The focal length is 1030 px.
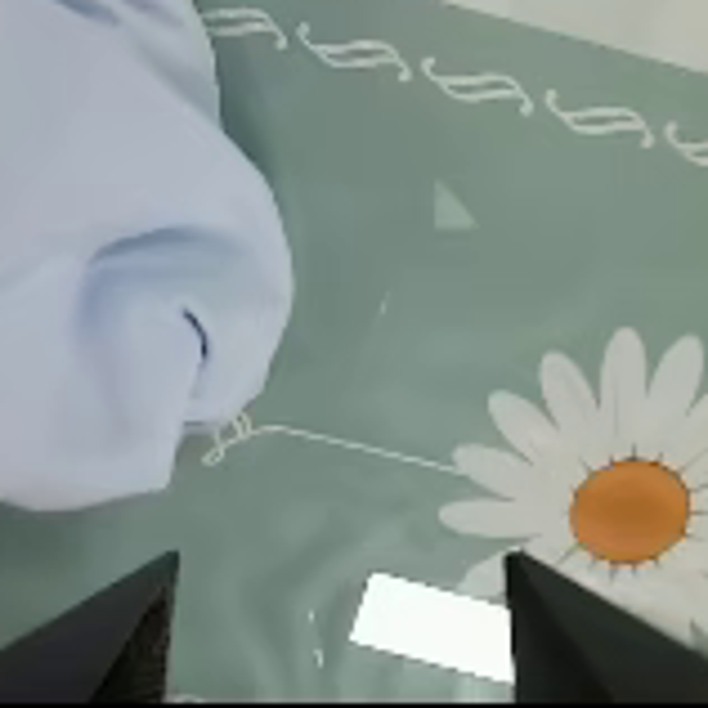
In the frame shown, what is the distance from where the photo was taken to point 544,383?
0.319 meters

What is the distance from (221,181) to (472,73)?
76mm

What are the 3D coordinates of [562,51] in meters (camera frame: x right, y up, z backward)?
(0.057, 0.083, -0.286)

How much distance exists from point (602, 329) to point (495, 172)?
59 millimetres

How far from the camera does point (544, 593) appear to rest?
0.172 meters

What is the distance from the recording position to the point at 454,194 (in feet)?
0.982

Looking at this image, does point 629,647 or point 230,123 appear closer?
point 629,647

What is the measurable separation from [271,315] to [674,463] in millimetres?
137

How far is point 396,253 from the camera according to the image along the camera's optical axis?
30.5 centimetres

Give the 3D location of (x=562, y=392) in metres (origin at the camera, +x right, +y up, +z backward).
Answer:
(0.064, -0.012, -0.319)

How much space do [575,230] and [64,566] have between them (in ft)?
0.657

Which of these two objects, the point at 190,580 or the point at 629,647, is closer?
the point at 629,647

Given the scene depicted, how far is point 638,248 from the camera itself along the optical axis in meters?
0.304

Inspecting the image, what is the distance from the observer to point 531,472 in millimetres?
329

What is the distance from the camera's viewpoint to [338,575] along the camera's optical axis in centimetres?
34.4

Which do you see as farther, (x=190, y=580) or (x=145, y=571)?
(x=190, y=580)

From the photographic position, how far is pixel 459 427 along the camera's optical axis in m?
0.324

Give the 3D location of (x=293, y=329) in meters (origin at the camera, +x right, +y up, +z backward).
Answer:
(-0.019, 0.008, -0.314)

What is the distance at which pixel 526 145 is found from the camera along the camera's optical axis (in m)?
0.294

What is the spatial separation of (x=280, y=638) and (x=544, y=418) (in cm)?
11.9

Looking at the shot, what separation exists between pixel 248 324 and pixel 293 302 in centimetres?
2.0
